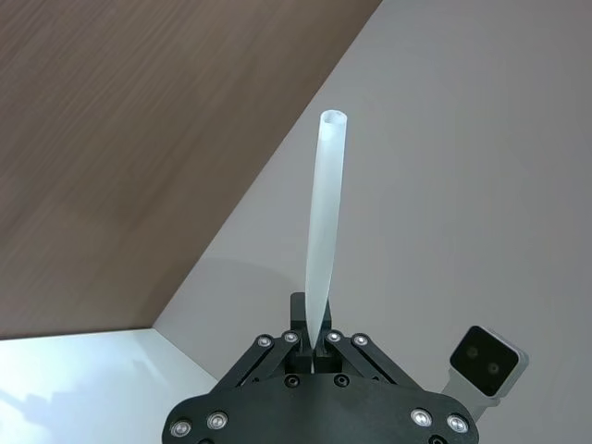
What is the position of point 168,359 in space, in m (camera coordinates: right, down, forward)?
(-0.256, 0.275, 0.734)

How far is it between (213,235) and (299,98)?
35.9 cm

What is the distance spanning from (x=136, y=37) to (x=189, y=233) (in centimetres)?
40.7

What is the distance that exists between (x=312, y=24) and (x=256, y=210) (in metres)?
0.385

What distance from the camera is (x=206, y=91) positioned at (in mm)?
529

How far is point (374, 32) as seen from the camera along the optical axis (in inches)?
30.77

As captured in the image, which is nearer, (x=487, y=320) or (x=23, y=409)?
(x=23, y=409)

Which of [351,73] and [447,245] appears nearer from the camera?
[447,245]

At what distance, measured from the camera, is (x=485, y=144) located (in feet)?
2.251

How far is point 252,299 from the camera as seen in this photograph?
2.581ft

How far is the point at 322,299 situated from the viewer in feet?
0.535

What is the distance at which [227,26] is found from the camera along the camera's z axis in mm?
487

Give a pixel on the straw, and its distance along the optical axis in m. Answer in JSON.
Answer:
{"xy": [324, 231], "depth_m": 0.158}

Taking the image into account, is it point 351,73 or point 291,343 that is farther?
point 351,73

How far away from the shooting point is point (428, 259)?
2.257 ft

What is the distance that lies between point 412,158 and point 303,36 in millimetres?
310

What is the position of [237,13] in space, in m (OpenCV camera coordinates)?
(-0.079, -0.286, 0.491)

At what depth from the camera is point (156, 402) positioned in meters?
0.555
